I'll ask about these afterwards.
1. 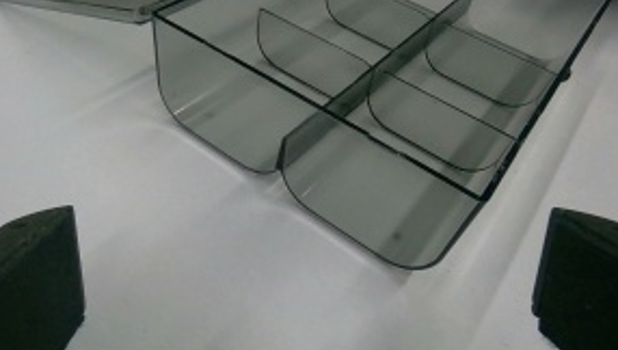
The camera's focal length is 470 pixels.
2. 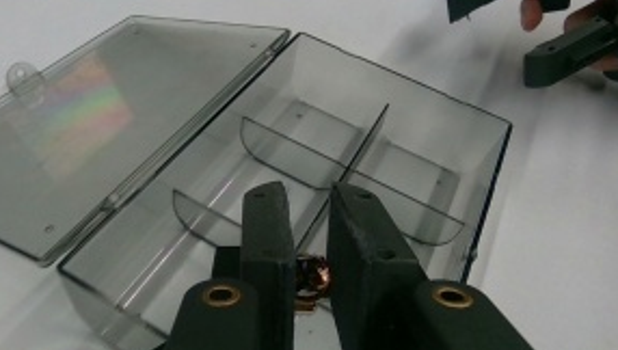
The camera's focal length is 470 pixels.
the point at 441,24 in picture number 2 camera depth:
394 mm
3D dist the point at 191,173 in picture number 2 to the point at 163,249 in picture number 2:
37 mm
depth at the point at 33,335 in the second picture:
172 mm
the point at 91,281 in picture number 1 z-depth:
138 mm
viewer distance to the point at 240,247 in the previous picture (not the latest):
157 mm
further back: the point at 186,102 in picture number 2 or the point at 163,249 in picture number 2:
The point at 186,102 in picture number 2
